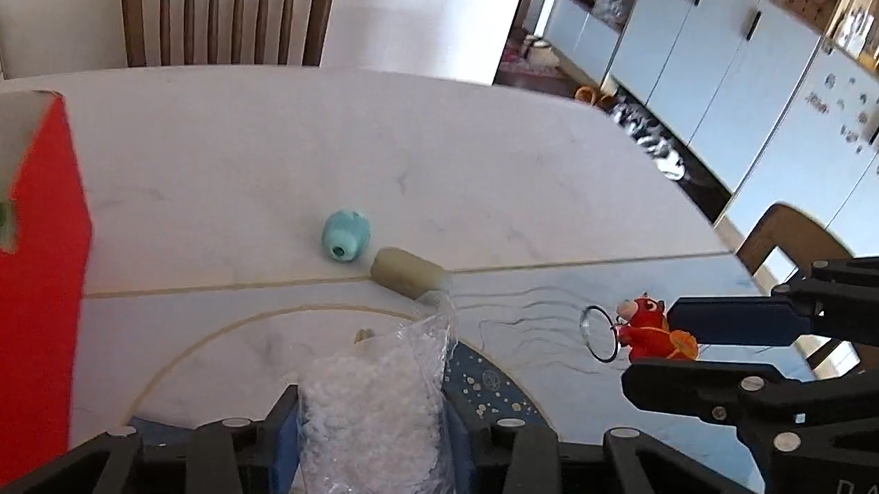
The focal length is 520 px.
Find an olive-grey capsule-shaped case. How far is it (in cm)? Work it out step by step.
Position in the image: (410, 274)
Edge pixels: (373, 259), (443, 290)
Span in pixels = √((443 − 373)² + (290 − 259)²) = 77 px
Actual span ≈ 4.8 cm
Distance = focal length × actual span ÷ span in pixels = 520 × 4.8 ÷ 77 = 32.4 cm
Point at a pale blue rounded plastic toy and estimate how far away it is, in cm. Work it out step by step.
Position in the image: (345, 236)
Edge pixels: (338, 261), (353, 211)
Span in pixels = √((353 − 338)² + (261 − 211)²) = 52 px
Actual span ≈ 3.5 cm
Distance = focal length × actual span ÷ span in pixels = 520 × 3.5 ÷ 52 = 35.0 cm
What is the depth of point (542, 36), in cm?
285.8
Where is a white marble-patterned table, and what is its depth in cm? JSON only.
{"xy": [253, 171], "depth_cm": 39.6}
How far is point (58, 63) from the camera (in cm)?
100.4
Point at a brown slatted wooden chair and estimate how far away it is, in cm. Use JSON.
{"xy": [229, 1], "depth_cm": 99.6}
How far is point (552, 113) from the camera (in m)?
0.572
